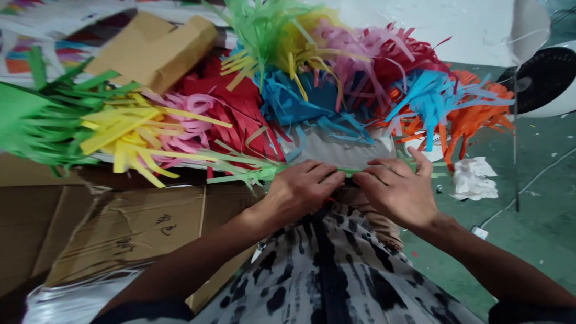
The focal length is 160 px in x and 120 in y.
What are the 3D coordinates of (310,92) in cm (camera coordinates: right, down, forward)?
(3.9, -15.7, 28.1)

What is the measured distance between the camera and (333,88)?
0.903 ft

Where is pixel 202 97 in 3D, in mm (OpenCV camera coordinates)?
(-130, -134, 289)

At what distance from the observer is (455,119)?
23.2 centimetres

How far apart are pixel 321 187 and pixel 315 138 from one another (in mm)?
144

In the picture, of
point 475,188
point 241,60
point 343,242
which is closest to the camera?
point 475,188

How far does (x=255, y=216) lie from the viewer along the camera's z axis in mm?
235

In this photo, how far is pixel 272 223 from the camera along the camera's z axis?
0.228 meters

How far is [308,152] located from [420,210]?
208mm

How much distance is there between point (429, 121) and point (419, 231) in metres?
0.229

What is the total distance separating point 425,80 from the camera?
0.229m

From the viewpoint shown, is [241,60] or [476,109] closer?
[476,109]

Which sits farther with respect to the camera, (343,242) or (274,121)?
(343,242)

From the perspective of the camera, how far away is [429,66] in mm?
217

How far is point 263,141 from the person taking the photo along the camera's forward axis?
309 millimetres

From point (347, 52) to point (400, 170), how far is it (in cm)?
24.3

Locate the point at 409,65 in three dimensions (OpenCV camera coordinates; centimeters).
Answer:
(18.3, -19.6, 22.0)

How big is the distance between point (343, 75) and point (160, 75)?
0.913 feet

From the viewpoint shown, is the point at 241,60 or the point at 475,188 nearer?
the point at 475,188

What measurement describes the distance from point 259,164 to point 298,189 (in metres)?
0.112

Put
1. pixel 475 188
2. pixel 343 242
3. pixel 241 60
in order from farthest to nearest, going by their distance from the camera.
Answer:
pixel 343 242 > pixel 241 60 > pixel 475 188

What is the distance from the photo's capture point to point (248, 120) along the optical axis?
0.310 meters

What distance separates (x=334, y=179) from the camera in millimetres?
220
